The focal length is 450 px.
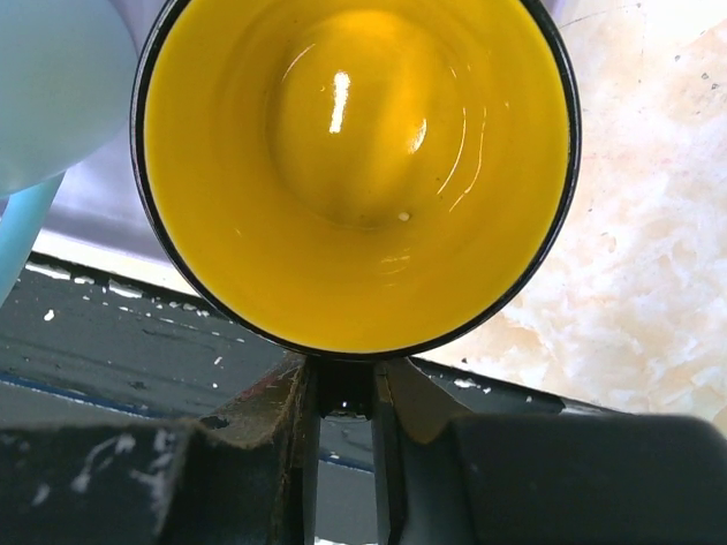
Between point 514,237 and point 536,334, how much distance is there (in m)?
0.110

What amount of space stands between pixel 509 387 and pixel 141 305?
171 millimetres

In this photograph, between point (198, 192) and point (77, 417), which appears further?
point (77, 417)

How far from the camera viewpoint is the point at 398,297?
0.389 ft

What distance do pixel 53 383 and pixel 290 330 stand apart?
17.3 centimetres

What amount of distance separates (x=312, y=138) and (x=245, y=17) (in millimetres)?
43

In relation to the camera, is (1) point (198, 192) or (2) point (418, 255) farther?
(2) point (418, 255)

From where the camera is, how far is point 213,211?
0.367 feet

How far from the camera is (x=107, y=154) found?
0.574ft

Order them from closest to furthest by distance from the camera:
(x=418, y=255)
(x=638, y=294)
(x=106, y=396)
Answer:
(x=418, y=255), (x=638, y=294), (x=106, y=396)

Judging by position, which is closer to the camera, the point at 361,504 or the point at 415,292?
the point at 415,292

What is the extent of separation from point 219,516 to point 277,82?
0.372ft

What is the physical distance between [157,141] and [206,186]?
0.020m

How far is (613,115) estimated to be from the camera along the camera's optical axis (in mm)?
167

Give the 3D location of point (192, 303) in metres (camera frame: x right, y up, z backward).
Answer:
(-0.075, -0.014, -0.197)

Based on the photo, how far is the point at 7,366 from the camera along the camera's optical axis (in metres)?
0.209

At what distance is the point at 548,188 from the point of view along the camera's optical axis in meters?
0.096

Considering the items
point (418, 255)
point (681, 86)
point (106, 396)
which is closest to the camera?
point (418, 255)

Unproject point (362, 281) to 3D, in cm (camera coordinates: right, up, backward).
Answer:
(0.0, -0.3, -12.7)

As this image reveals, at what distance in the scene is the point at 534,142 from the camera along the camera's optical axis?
0.099 m

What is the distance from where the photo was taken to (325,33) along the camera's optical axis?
126 mm

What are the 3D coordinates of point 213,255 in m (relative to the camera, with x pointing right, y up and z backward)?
(-0.035, 0.004, -0.106)

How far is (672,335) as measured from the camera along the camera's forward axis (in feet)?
0.647
